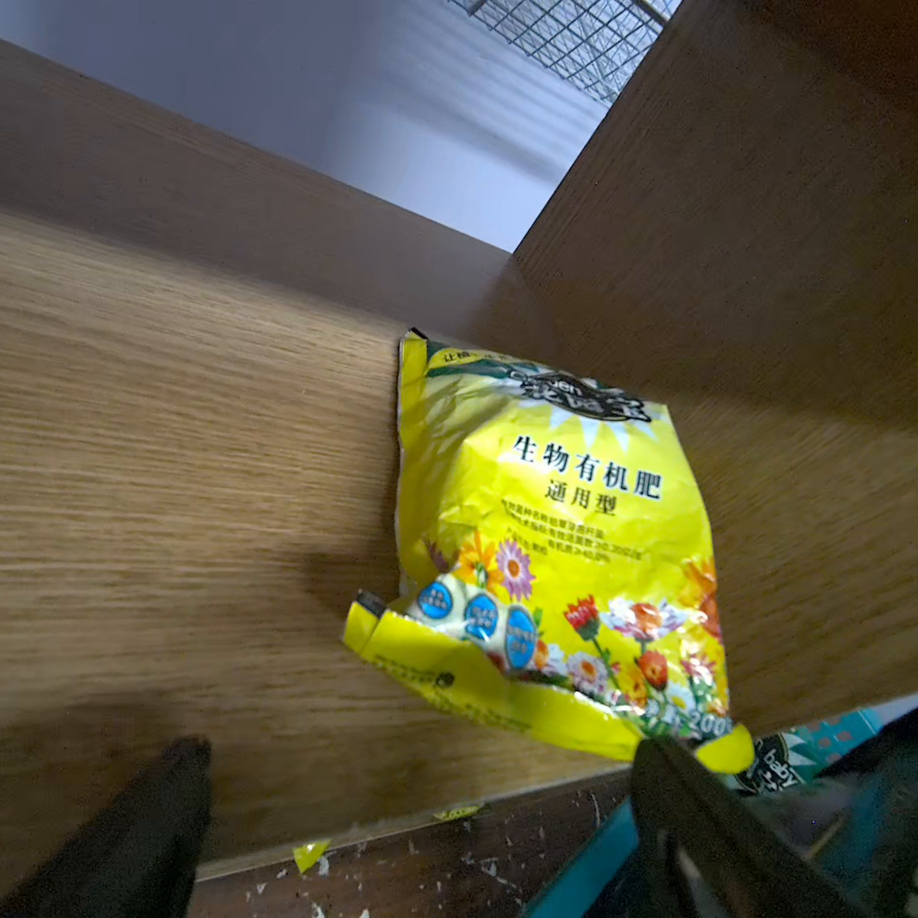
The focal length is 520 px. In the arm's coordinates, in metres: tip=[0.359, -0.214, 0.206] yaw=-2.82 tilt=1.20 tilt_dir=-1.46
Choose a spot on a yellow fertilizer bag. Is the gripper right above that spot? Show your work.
Yellow fertilizer bag: pixel (552, 629)
Spot straight below the gripper: (364, 764)
Offset right in the image ≈ 0.033 m
Offset up in the image ≈ 0.024 m
Image right, in the arm's axes = (cos(yaw), sin(yaw)) = (cos(-2.82), sin(-2.82)) = (-0.949, -0.316)
Image up, in the arm's axes = (-sin(yaw), cos(yaw)) = (0.316, -0.949)
Move = offset right × image right + offset up × image up = 0.033 × (-0.949, -0.316) + 0.024 × (0.316, -0.949) = (-0.024, -0.033) m
New position = tip + move = (0.359, -0.214) + (-0.024, -0.033) = (0.335, -0.247) m
Length of the move = √((-0.024)² + (-0.033)²) = 0.041 m
Lined up (within 0.02 m)? 0.041 ≥ 0.02, so no
